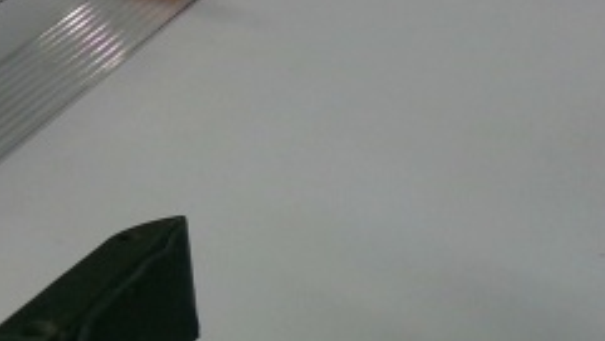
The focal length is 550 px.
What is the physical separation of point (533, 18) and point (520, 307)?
190 millimetres

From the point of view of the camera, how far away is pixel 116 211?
0.297 m

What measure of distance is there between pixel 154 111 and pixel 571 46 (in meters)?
0.246

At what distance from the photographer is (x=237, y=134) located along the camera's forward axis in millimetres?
314

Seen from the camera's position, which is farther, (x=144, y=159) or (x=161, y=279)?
(x=144, y=159)

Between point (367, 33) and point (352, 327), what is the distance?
19.7cm

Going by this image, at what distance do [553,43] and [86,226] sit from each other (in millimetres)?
270

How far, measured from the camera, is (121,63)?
0.389 metres

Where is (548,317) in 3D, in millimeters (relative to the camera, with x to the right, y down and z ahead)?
(95, 57, 198)

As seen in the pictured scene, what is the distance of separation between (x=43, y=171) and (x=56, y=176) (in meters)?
0.011

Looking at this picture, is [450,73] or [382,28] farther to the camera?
[382,28]

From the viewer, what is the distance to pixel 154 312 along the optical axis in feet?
0.261

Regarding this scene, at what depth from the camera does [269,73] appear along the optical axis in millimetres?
342

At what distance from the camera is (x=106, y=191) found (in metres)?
0.309

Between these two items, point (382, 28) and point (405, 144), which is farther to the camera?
point (382, 28)

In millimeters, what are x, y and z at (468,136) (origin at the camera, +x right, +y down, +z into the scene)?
(84, -17, 268)

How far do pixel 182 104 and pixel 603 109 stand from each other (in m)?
0.238

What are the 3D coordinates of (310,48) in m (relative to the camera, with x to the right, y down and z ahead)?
(0.006, -0.076, 0.349)

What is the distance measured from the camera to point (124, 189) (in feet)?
1.006

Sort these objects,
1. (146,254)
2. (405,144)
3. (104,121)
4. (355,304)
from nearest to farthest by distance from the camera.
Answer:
1. (146,254)
2. (355,304)
3. (405,144)
4. (104,121)

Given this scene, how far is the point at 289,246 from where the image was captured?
253 mm

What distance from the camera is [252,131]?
1.023 ft

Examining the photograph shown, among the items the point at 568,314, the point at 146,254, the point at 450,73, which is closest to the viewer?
the point at 146,254
